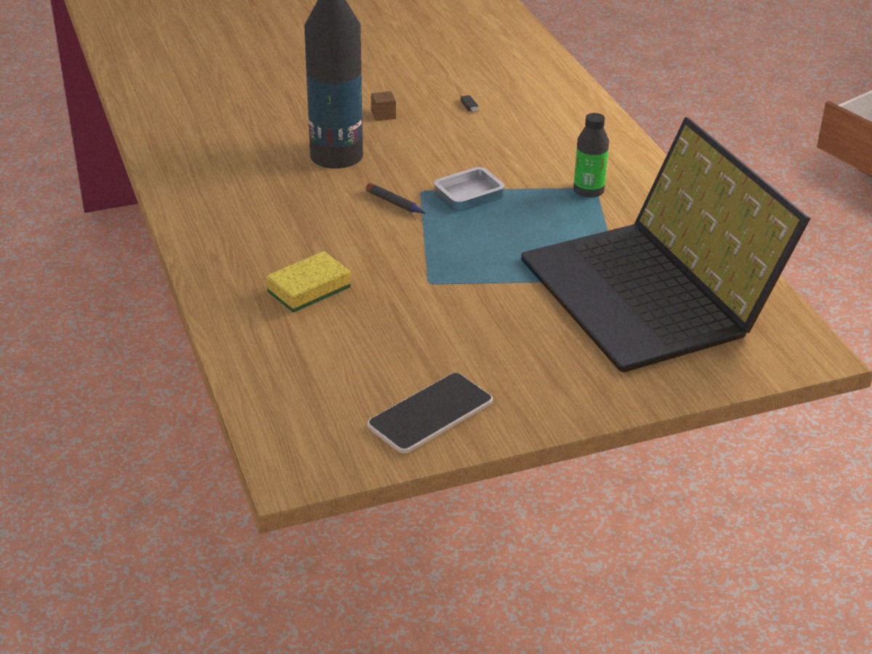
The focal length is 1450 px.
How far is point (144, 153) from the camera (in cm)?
239.7
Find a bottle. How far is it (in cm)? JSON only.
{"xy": [591, 158], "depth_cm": 226.0}
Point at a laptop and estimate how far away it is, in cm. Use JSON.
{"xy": [678, 259], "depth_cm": 213.4}
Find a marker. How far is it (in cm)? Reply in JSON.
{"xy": [393, 198], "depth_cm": 227.0}
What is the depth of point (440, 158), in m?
2.398
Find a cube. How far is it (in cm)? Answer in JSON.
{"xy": [383, 105], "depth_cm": 247.9}
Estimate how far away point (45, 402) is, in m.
2.907
